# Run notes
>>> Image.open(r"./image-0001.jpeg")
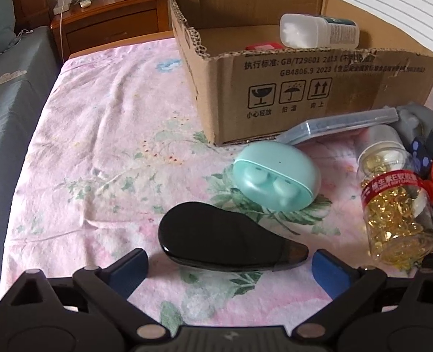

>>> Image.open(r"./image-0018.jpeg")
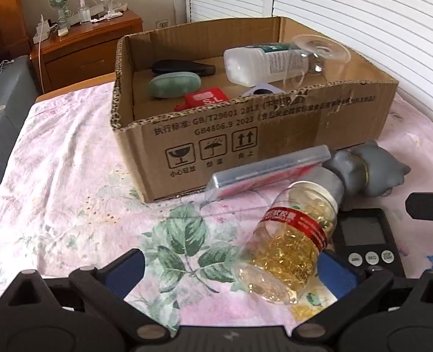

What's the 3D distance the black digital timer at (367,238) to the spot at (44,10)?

149.3 cm

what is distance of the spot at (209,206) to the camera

21.4 cm

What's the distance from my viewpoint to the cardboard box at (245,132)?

19.5 cm

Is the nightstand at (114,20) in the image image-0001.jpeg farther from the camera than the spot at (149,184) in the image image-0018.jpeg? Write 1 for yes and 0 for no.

1

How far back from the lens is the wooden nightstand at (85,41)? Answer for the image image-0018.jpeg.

87.6 cm

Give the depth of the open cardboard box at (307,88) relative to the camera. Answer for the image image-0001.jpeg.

18.6 cm

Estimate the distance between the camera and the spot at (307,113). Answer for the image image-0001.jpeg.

20.6 cm

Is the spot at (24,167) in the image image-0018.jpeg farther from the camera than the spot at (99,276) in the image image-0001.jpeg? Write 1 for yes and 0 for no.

1

